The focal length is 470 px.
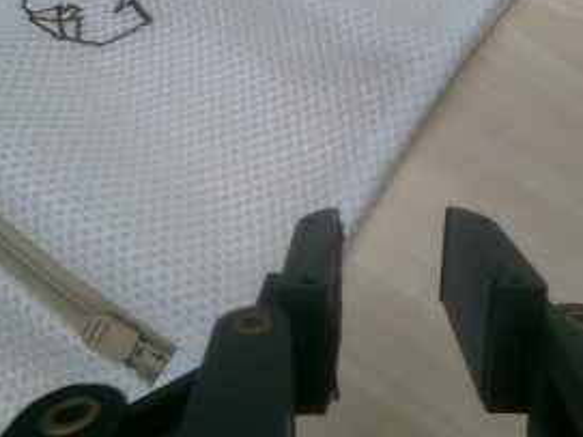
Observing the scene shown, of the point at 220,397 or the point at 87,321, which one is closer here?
the point at 220,397

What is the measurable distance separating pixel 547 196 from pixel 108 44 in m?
0.179

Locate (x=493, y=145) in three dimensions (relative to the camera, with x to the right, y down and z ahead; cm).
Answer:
(6.9, -2.5, 15.3)

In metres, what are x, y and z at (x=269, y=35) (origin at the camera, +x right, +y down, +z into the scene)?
(-0.008, -0.072, 0.185)

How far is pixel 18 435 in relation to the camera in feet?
0.196

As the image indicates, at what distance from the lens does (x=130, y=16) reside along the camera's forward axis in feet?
0.662

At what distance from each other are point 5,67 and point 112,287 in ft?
0.369

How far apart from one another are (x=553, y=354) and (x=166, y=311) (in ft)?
0.363

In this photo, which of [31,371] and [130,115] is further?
[130,115]

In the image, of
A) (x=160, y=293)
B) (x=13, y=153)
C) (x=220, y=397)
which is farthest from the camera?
(x=13, y=153)

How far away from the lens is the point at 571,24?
6.30 inches

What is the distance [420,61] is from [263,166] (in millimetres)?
68

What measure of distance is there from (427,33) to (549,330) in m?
0.136

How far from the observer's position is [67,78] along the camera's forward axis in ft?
0.651

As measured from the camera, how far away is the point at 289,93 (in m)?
0.177

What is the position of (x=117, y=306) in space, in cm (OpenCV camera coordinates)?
(-5.2, 2.7, 14.9)

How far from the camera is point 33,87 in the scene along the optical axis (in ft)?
0.651

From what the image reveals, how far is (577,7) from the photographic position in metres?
0.161

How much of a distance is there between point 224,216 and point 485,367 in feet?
0.361

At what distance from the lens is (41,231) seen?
16.8 cm

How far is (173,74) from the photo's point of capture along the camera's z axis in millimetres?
189

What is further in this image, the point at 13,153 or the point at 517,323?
the point at 13,153

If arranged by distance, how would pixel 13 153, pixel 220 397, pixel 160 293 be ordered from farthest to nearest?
1. pixel 13 153
2. pixel 160 293
3. pixel 220 397
